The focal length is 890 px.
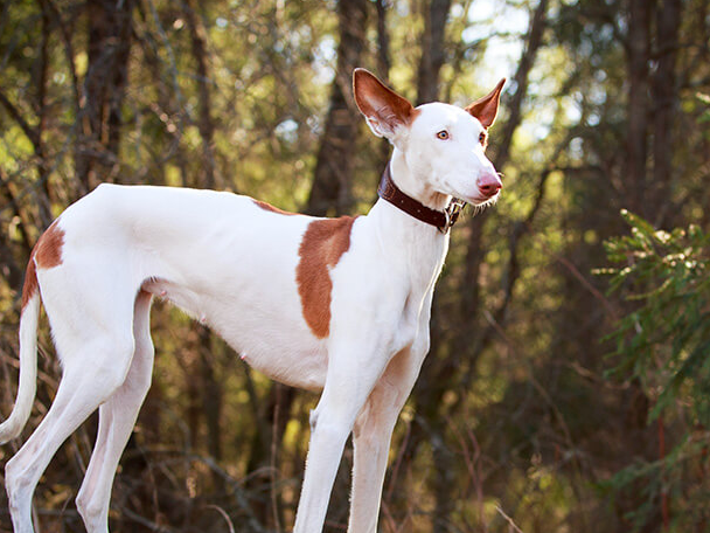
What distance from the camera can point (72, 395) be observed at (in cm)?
361

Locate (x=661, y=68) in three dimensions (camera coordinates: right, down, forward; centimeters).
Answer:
(343, -222, 980)

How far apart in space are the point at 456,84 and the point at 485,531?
21.9ft

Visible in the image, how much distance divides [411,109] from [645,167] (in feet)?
21.7

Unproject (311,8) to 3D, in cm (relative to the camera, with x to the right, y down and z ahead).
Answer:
(-43, -259, 911)

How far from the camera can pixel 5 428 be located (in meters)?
3.65

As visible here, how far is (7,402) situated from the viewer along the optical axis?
18.5 feet

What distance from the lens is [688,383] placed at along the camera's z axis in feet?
28.9

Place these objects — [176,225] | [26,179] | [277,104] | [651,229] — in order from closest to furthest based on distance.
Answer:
[176,225], [651,229], [26,179], [277,104]

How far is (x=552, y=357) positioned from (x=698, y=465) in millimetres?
2564

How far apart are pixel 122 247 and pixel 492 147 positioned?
6.16 metres

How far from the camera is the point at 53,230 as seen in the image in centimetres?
380

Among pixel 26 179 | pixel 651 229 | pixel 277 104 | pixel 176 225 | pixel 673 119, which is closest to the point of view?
pixel 176 225

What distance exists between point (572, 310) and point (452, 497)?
2.54 metres

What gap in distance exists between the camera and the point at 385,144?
31.9ft

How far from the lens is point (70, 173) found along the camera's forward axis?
675cm

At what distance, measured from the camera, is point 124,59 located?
24.2 feet

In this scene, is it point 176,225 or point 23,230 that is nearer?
point 176,225

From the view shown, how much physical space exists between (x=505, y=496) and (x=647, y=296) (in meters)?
4.32

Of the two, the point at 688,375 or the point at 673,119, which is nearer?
the point at 688,375

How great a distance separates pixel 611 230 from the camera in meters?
9.91

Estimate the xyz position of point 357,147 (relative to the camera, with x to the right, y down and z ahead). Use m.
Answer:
(0.04, -1.34, 10.15)

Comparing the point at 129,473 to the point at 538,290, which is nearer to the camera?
the point at 129,473
